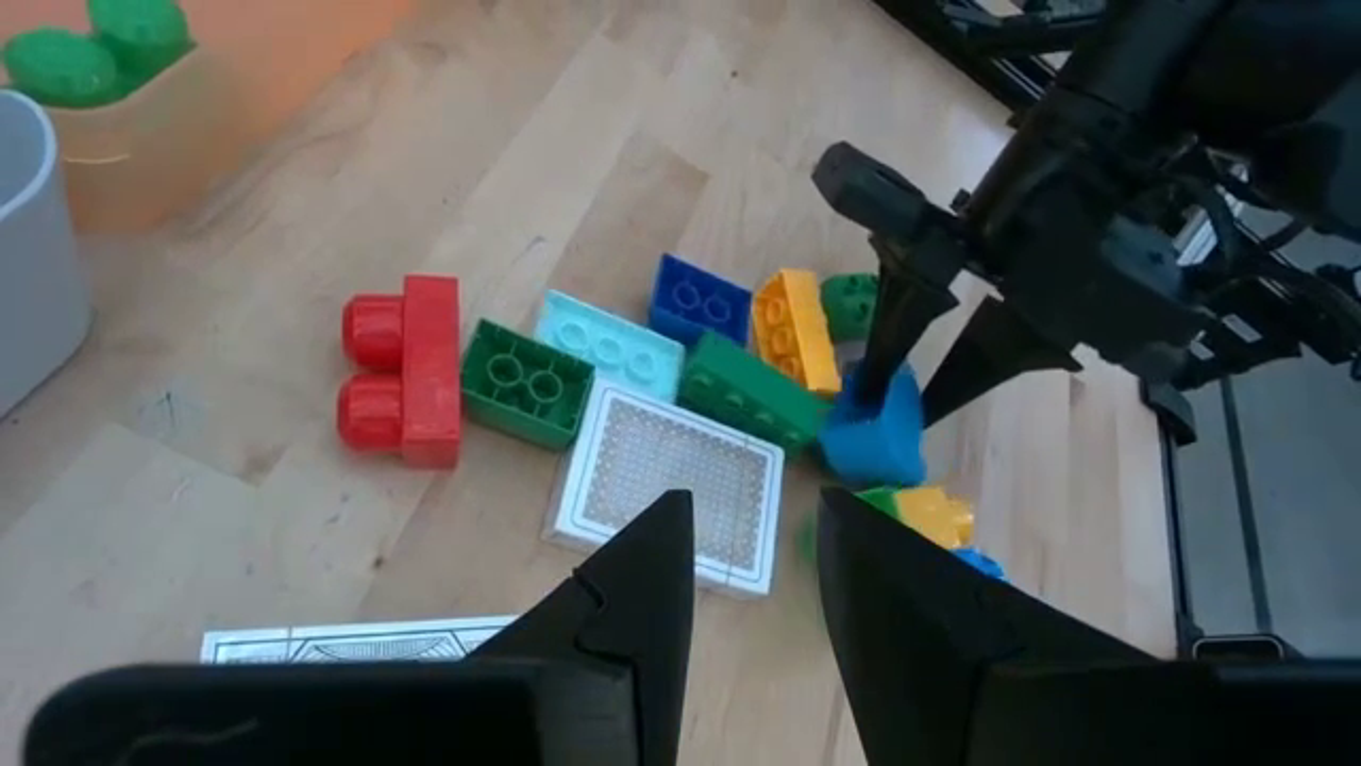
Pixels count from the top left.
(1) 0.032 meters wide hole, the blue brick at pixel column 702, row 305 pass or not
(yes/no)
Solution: No
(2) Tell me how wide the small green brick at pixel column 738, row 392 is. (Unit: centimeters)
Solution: 3.0 centimeters
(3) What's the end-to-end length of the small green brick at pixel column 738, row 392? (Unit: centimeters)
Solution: 6.6 centimeters
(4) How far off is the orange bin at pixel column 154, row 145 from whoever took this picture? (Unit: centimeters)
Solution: 21.0 centimeters
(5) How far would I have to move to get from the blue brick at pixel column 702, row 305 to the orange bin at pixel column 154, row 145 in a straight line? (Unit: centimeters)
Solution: 20.4 centimeters
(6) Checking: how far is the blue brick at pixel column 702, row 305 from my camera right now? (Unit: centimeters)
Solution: 31.5 centimeters
